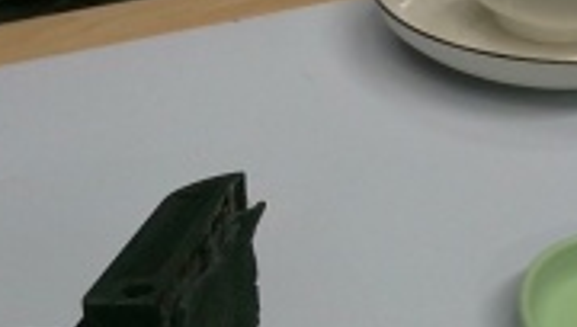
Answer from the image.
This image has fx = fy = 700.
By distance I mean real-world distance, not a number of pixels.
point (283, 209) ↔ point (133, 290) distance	20 cm
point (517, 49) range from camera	34 cm
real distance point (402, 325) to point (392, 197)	6 cm
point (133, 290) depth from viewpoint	8 cm
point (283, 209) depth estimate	27 cm
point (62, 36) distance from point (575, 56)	30 cm
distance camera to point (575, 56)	33 cm
